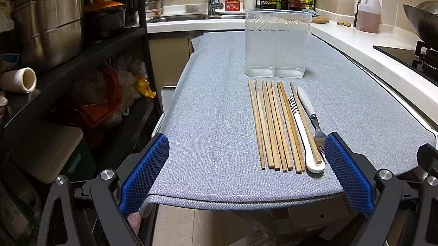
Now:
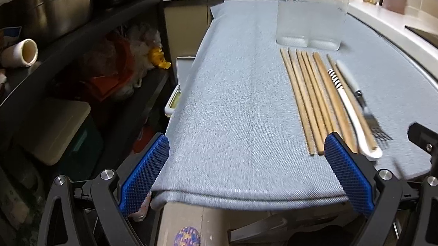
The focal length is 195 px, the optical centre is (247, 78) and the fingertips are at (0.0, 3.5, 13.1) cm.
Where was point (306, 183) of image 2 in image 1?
[255, 190]
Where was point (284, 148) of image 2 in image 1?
[240, 163]
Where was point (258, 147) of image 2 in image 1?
[220, 162]
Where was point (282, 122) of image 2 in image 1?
[241, 144]
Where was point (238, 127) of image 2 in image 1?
[205, 148]
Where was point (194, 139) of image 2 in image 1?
[171, 157]
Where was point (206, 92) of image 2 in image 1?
[181, 121]
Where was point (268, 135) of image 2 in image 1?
[228, 153]
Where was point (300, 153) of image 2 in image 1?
[254, 167]
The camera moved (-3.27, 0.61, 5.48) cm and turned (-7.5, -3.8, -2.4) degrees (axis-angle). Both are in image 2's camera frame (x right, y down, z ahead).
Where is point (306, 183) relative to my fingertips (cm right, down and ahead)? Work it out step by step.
Same point in image 1: (255, 190)
Lens distortion: too large to triangulate
Estimated depth ≈ 14.3 cm
Right of the camera ≈ 5.0 cm
Down from the camera ≈ 8.9 cm
From the fingertips = (right, down, depth) − fingertips = (5.0, 8.9, 14.3) − (0.0, 3.5, 13.1) = (5.0, 5.4, 1.2) cm
If I closed now, would that point be between the fingertips? no
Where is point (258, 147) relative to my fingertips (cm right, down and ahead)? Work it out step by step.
Same point in image 1: (220, 162)
Lens distortion: too large to triangulate
Estimated depth ≈ 17.9 cm
Right of the camera ≈ 1.0 cm
Down from the camera ≈ 6.6 cm
From the fingertips = (right, down, depth) − fingertips = (1.0, 6.6, 17.9) − (0.0, 3.5, 13.1) = (1.0, 3.1, 4.8) cm
If I closed now, would that point be between the fingertips? no
